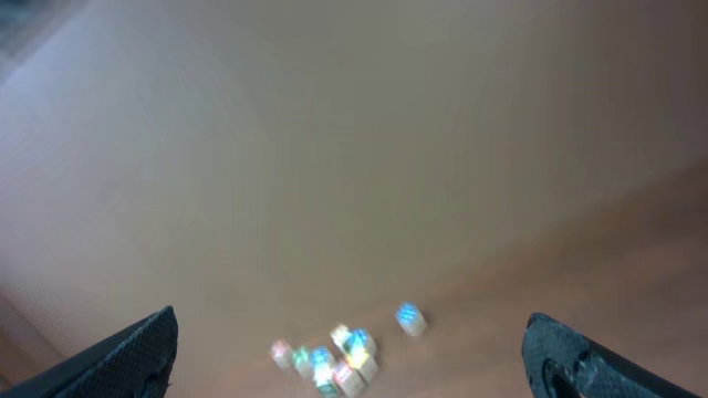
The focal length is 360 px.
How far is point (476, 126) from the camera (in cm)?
58.5
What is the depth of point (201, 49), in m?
0.59
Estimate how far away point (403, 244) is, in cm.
67.8
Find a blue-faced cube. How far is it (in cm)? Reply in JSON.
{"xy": [409, 316], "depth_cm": 58.4}
